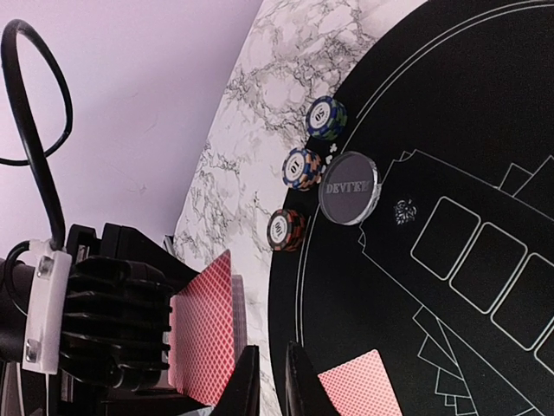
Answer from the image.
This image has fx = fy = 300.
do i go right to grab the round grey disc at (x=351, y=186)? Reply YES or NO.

YES

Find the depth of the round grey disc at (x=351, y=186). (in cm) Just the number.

23.2

